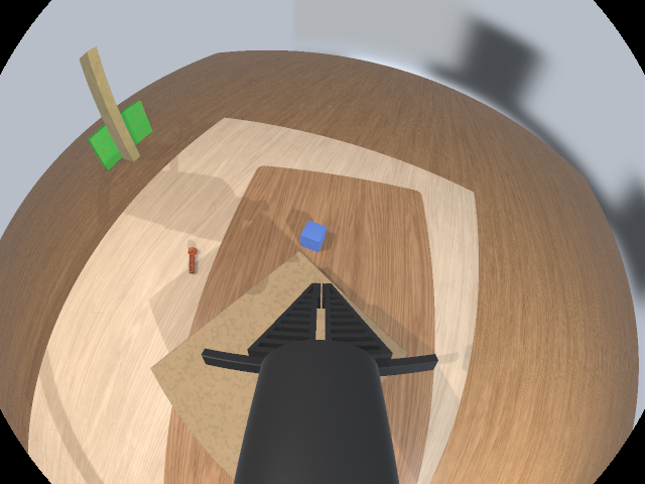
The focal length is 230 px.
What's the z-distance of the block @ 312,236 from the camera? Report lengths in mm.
I'd say 270 mm.
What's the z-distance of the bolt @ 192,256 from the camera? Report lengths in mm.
I'd say 261 mm.
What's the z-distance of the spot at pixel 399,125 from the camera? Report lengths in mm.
I'd say 1716 mm.
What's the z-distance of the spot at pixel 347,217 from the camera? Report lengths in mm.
I'd say 320 mm.
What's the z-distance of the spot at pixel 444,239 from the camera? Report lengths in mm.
I'd say 313 mm.
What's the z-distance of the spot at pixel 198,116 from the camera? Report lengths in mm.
I'd say 1684 mm.
